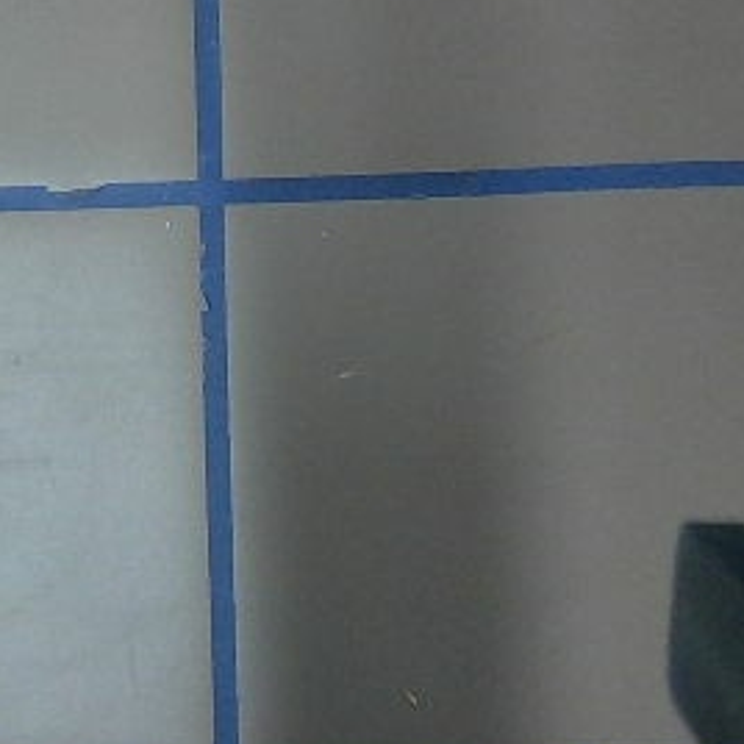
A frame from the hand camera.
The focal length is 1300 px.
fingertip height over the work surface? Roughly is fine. Approx. 35 cm
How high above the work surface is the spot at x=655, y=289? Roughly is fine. Approx. 0 cm
